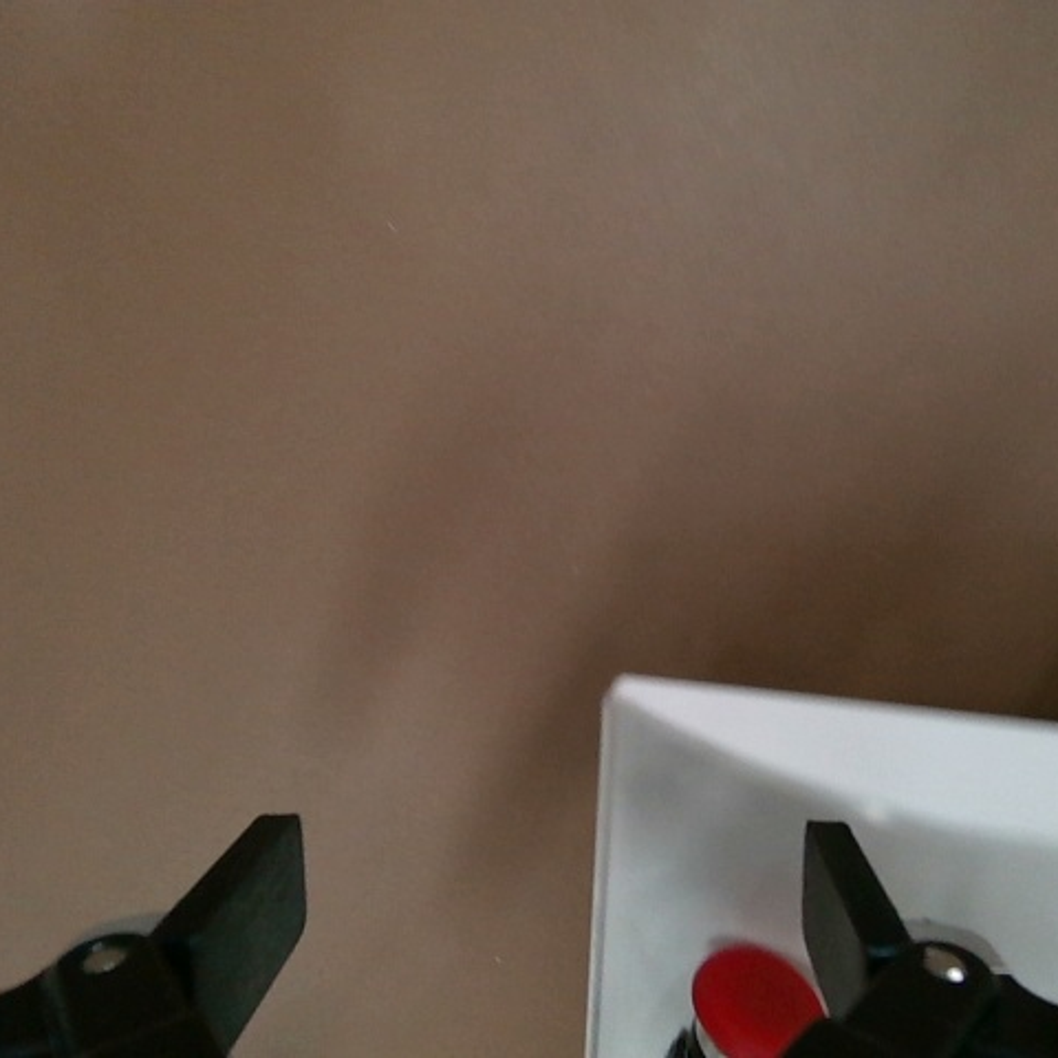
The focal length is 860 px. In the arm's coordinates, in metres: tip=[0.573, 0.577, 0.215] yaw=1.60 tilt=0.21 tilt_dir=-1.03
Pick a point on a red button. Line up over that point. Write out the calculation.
Red button: pixel (757, 1003)
Going straight down, the gripper lands at: (622, 700)
Gap right in the picture ~ 0.038 m
Gap up in the picture ~ -0.081 m
Picture right, in the arm's axes = (cos(yaw), sin(yaw)) = (cos(1.60), sin(1.60)) = (-0.029, 1.000)
Picture up, in the arm's axes = (-sin(yaw), cos(yaw)) = (-1.000, -0.029)
Move = gap right * picture right + gap up * picture up = 0.038 * (-0.029, 1.000) + (-0.081) * (-1.000, -0.029) = (0.080, 0.040) m
New position = tip + move = (0.573, 0.577) + (0.080, 0.040) = (0.653, 0.617) m
Distance to move = sqrt(0.080**2 + 0.040**2) = 0.089 m
Lined up before the move (within 0.02 m)? 0.089 >= 0.02, so no
